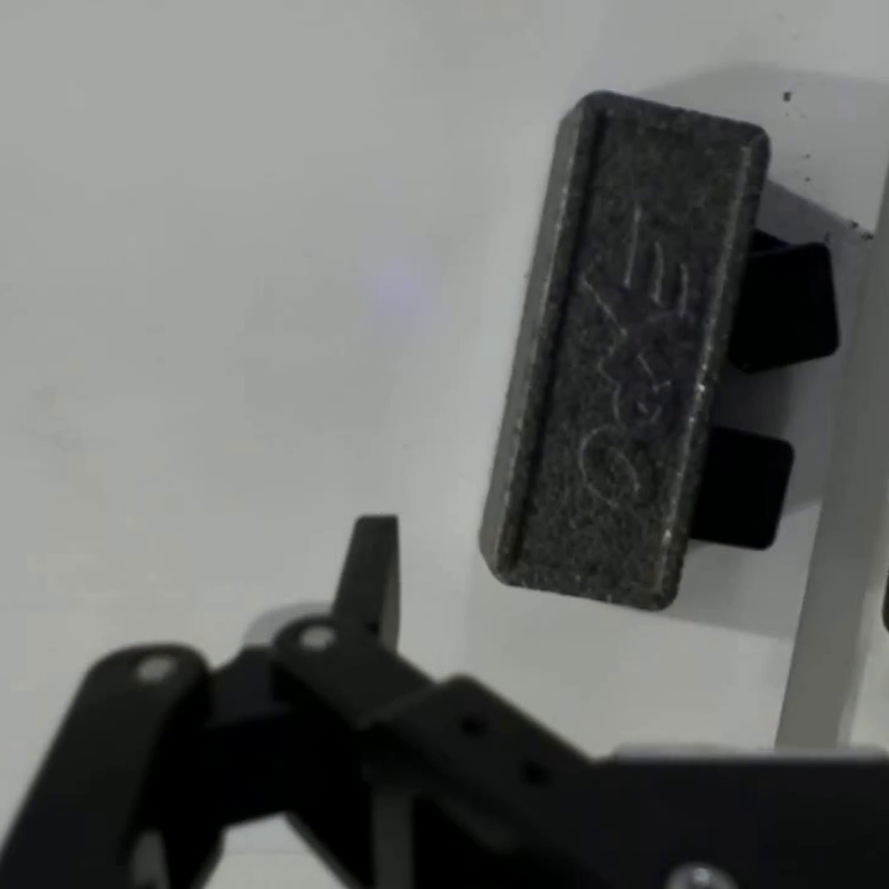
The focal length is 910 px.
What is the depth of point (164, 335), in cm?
23.0
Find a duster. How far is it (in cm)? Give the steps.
Location: (622, 359)
Edges: (626, 605), (720, 117)
Span in the image = sqrt((720 - 626)**2 + (605 - 117)**2) = 497 px
Actual span ~ 12.5 cm
Distance = focal length * actual span / span in the image = 910 * 12.5 / 497 = 22.9 cm
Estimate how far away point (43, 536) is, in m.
0.230
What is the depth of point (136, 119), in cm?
22.1
